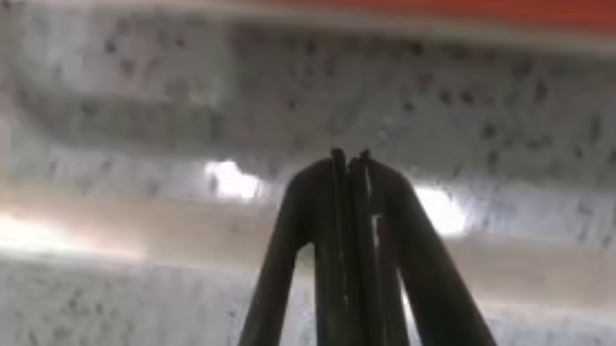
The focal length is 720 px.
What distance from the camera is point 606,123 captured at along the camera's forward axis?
149 mm

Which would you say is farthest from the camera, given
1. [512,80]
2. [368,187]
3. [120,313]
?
[120,313]

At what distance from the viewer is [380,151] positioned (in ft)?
0.509

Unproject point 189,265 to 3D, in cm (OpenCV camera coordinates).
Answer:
(-2.7, 2.1, 16.2)

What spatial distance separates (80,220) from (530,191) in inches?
3.94

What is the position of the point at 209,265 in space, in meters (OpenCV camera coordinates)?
(-0.022, 0.021, 0.162)

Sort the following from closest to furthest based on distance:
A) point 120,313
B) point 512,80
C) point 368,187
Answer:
point 368,187
point 512,80
point 120,313

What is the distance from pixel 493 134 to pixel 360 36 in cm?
3.4

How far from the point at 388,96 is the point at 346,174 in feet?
0.123

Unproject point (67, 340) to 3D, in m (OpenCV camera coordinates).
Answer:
(-0.061, 0.042, 0.178)

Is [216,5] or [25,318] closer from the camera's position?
[216,5]

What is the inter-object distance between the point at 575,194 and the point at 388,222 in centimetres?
6.3

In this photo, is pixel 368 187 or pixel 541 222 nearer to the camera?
pixel 368 187

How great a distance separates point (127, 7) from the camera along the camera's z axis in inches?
5.89

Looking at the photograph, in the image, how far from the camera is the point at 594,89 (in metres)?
0.147

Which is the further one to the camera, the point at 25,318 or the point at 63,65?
the point at 25,318

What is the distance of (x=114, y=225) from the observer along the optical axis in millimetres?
163

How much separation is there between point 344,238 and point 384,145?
53 millimetres

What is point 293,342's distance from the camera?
0.173 metres

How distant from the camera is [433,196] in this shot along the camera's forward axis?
15.8cm

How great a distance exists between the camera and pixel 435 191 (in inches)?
6.18

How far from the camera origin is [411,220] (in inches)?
4.33

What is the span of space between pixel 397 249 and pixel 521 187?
59 mm
